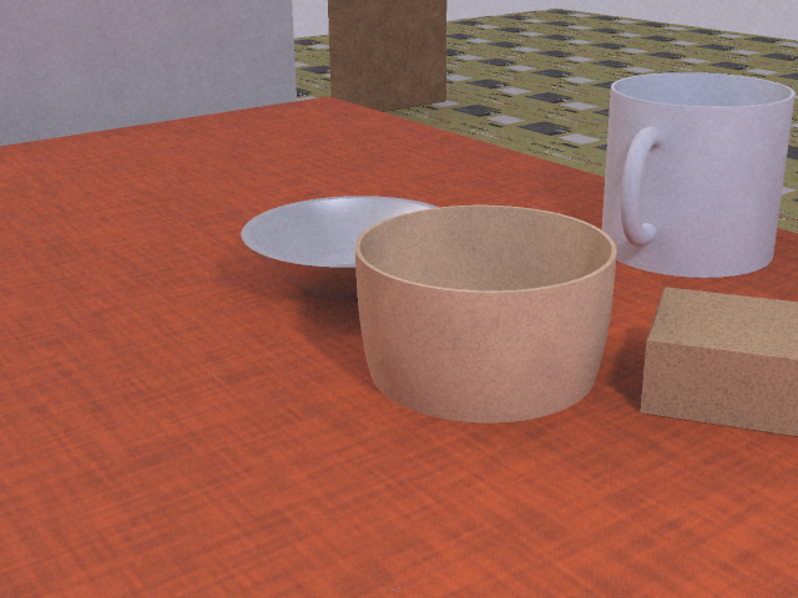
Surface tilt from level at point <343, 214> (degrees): 46°
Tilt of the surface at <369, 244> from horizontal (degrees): 90°
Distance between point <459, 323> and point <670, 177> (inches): 7.9 in
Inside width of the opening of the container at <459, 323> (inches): 4.1 in
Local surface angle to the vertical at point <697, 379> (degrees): 0°
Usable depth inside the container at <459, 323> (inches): 2.1 in
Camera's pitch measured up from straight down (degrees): 68°
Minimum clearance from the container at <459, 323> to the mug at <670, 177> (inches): 2.7 in
